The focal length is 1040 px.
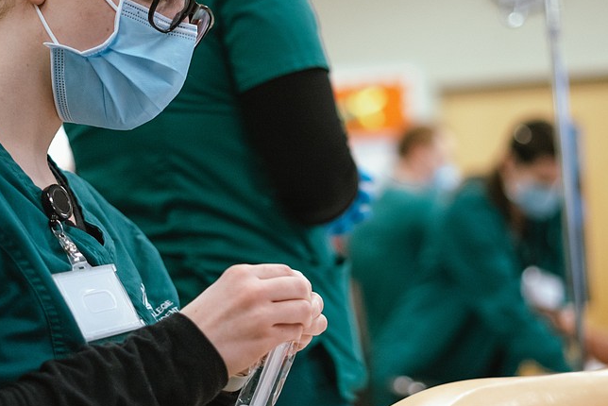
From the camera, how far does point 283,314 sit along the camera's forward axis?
2.82 ft

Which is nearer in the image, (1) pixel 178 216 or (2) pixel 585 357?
(1) pixel 178 216

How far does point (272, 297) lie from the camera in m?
0.85

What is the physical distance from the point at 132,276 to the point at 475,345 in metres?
2.33

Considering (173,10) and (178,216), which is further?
(178,216)

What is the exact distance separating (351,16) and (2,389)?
16.5ft

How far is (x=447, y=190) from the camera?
14.7 feet

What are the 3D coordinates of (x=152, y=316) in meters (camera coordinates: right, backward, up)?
(-0.15, -1.02, -0.11)

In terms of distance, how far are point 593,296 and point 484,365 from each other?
7.94 feet

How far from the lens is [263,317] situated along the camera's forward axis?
841 millimetres

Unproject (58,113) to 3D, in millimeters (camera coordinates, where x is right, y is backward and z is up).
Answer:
(-237, -1007, 86)

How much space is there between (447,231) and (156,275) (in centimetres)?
221

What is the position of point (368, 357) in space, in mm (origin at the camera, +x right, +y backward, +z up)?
(218, -3496, -521)

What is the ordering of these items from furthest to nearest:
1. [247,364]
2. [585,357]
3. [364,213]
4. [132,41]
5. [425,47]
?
[425,47] → [585,357] → [364,213] → [132,41] → [247,364]

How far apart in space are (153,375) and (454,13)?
16.3 ft

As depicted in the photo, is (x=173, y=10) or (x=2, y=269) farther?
(x=173, y=10)

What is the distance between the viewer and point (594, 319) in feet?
17.9

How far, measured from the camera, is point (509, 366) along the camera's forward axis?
312 centimetres

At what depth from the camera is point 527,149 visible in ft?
10.8

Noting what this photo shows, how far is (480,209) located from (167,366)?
249cm

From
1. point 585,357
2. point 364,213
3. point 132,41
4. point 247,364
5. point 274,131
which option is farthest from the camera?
point 585,357

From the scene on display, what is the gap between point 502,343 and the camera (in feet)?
10.3

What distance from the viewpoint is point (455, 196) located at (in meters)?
3.27
